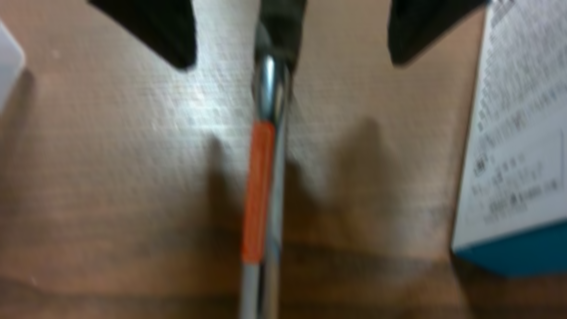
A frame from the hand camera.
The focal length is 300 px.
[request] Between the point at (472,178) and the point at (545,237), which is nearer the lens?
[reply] point at (545,237)
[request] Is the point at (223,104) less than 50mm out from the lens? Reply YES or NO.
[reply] NO.
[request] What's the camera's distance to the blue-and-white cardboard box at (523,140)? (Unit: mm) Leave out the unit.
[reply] 82
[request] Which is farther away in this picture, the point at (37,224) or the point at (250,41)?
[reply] point at (250,41)
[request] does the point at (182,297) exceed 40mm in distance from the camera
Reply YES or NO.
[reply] YES.
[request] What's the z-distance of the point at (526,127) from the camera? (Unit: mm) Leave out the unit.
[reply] 83
